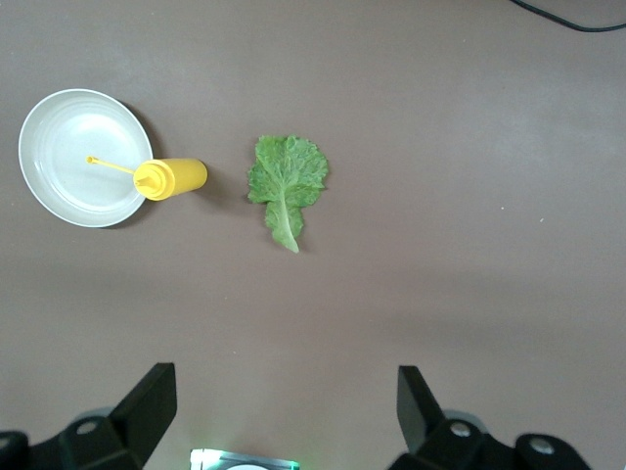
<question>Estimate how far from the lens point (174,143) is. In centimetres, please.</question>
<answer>Somewhere near 56.8 centimetres.</answer>
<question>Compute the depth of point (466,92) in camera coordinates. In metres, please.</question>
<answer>Somewhere near 0.547 metres.</answer>
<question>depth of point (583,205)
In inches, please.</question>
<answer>That's 22.7 inches.</answer>
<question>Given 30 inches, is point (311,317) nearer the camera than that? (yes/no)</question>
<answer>Yes</answer>
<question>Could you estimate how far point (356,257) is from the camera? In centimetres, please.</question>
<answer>Roughly 59.9 centimetres from the viewpoint.</answer>
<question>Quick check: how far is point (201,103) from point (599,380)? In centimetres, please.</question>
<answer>Around 78.7 centimetres, point to point.</answer>
